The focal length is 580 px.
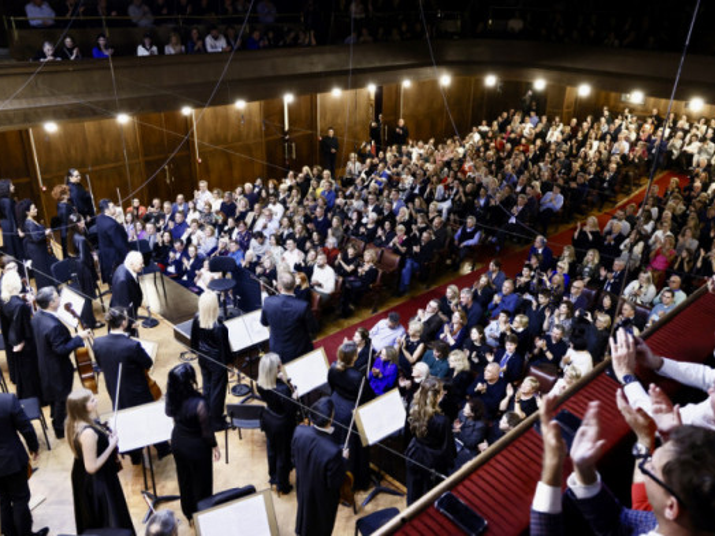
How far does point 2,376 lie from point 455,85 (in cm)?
1708

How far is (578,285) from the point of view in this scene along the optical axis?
743cm

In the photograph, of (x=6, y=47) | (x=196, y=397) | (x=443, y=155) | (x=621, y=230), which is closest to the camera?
(x=196, y=397)

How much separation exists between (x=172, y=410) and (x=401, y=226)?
6150mm

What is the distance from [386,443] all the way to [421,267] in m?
4.66

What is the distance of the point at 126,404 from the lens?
5.25 metres

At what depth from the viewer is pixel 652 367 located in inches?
96.8

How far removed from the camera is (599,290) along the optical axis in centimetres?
797

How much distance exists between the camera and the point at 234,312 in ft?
26.4

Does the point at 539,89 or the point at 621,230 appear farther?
the point at 539,89

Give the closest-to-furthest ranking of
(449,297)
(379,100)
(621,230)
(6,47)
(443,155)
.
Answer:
1. (449,297)
2. (621,230)
3. (6,47)
4. (443,155)
5. (379,100)

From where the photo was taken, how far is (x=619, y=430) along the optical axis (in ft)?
7.31

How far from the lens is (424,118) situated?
19.5m

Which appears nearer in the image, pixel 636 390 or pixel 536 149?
pixel 636 390

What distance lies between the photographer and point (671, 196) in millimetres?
10647

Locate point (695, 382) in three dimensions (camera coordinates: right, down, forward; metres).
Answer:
(1.47, 0.50, 2.49)

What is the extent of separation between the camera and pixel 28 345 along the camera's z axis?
5750mm

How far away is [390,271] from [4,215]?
19.5 feet

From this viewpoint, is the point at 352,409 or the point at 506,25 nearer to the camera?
the point at 352,409

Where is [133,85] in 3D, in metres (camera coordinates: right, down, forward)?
(-4.14, -3.38, 10.87)

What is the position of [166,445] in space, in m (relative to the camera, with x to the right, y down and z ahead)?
(-1.81, 1.68, 5.55)

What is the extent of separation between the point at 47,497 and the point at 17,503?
70cm

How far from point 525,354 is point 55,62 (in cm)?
887
